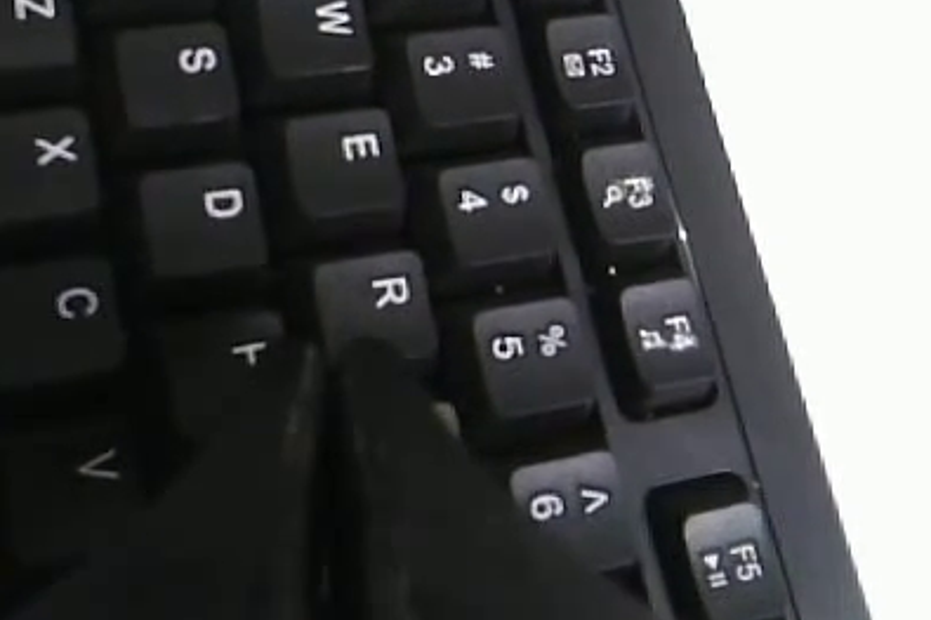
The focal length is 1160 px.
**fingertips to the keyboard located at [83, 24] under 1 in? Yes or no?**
no

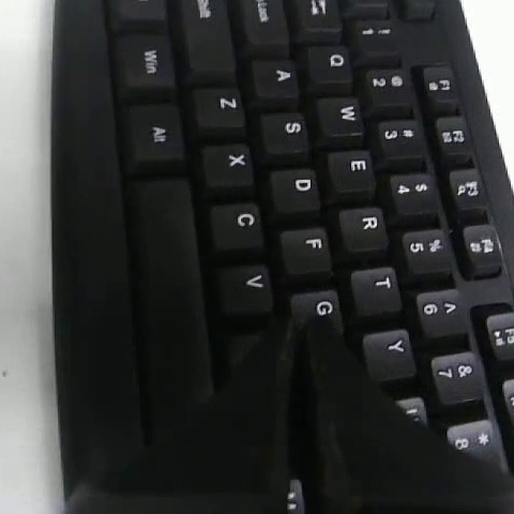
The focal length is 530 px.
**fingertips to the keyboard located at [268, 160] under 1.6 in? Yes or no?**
no

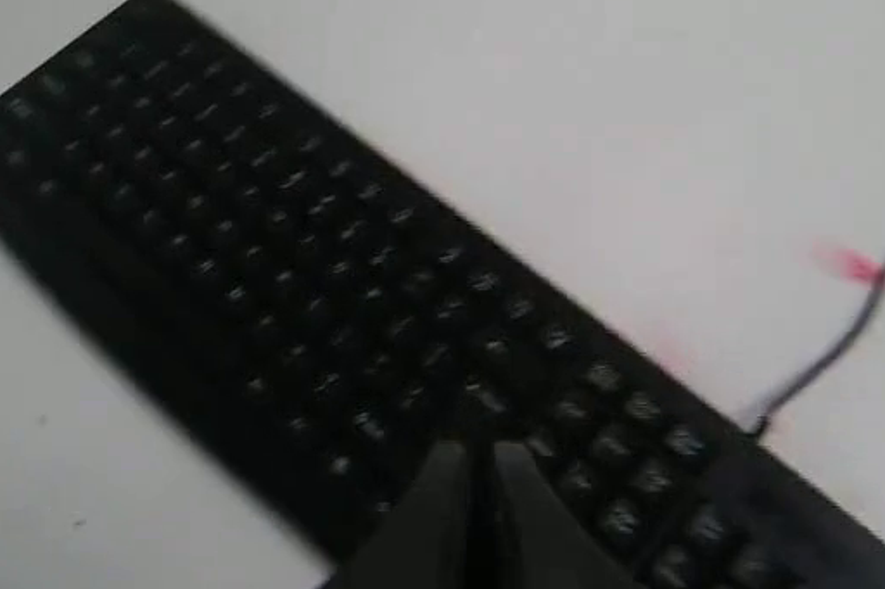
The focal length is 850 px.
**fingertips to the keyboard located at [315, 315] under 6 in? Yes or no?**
no

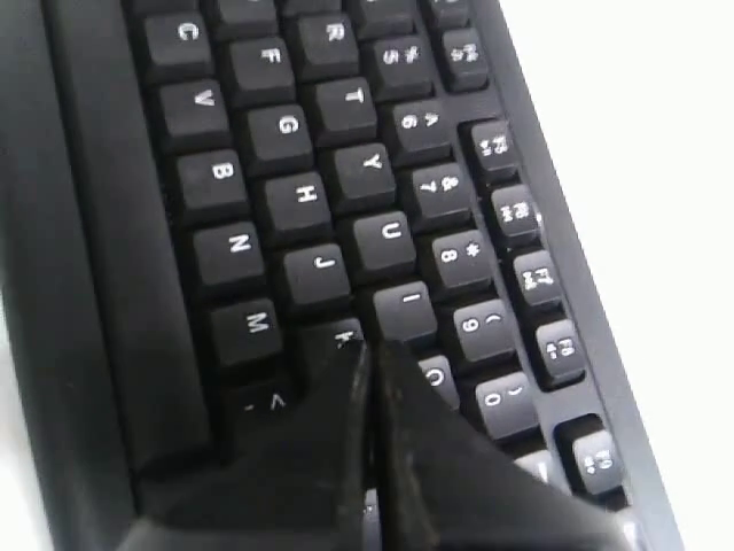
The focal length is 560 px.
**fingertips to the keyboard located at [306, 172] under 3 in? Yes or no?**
yes

